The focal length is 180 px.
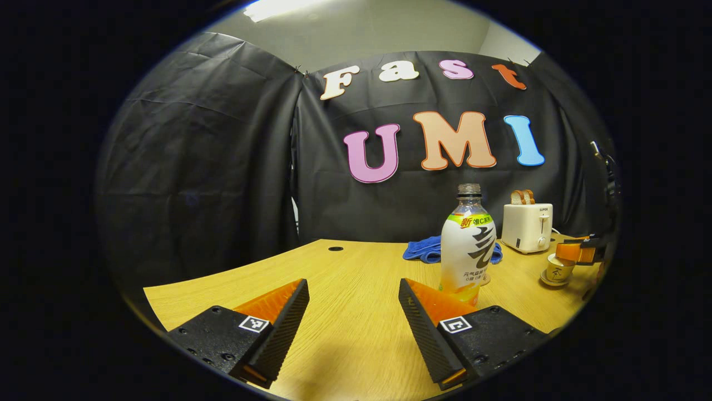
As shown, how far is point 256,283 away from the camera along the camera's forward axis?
414 millimetres

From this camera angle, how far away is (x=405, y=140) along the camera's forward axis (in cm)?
85.6

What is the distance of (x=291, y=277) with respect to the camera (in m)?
0.489

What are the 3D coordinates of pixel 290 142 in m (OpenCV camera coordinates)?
(-0.472, -0.483, 1.147)

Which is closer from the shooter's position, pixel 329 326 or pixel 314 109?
pixel 329 326

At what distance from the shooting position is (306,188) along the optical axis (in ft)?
3.516

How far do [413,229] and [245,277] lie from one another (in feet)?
2.498

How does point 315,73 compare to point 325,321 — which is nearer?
point 325,321

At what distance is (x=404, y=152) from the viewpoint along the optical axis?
0.860 metres

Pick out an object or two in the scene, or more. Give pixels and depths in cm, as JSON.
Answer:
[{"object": "bench", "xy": [345, 278], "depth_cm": 48.2}]

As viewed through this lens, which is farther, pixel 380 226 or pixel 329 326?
pixel 380 226

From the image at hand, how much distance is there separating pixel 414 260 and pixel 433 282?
0.192 m

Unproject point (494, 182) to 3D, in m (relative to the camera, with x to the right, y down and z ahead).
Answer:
(0.657, -0.107, 0.665)

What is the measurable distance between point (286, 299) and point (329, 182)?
37.70 inches

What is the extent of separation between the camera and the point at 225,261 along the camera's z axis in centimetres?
76.9

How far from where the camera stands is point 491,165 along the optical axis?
672 mm

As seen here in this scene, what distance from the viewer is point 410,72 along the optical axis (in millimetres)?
830

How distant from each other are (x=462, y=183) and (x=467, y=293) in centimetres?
69.5
